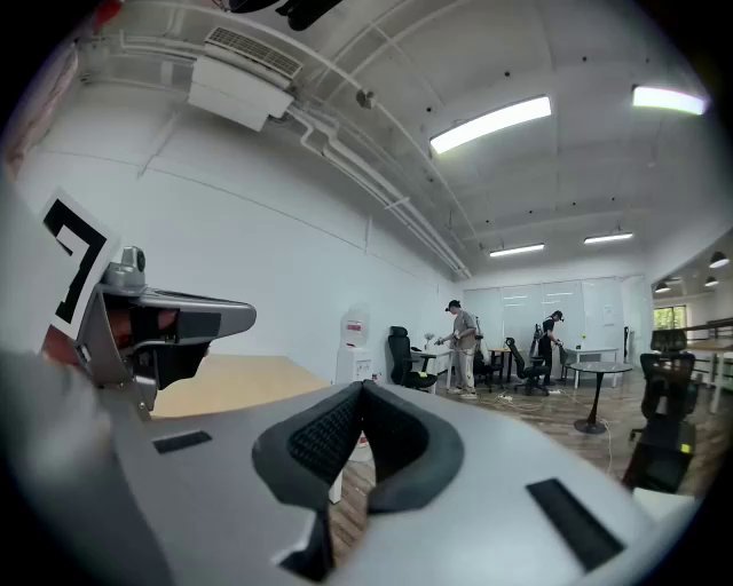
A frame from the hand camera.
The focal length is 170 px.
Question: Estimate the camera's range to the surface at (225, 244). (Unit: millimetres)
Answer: Roughly 1149 mm.

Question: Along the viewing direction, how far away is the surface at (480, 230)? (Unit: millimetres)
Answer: About 3581 mm.

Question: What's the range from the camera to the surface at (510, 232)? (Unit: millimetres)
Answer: Its depth is about 3246 mm.

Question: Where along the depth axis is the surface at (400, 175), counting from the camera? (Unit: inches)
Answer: The depth is 81.0 in.

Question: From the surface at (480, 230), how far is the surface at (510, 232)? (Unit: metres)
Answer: Approximately 0.728 m.

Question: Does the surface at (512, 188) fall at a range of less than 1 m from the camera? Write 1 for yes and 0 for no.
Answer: 0

